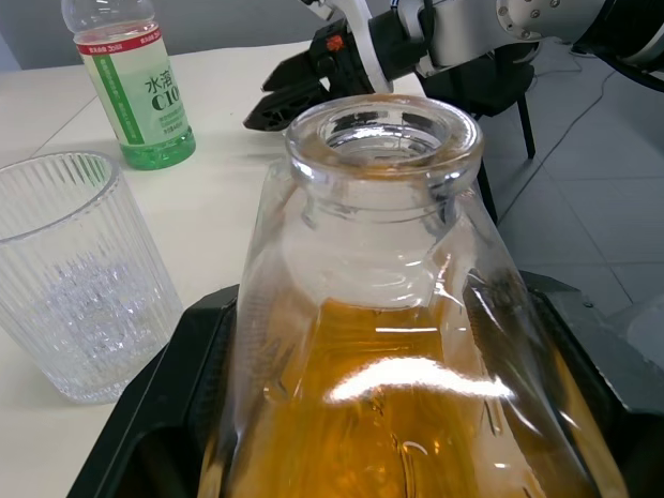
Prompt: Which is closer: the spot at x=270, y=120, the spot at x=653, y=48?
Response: The spot at x=653, y=48.

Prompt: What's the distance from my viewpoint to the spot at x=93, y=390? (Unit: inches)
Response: Approx. 7.2 inches.

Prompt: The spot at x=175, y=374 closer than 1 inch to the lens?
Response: No.

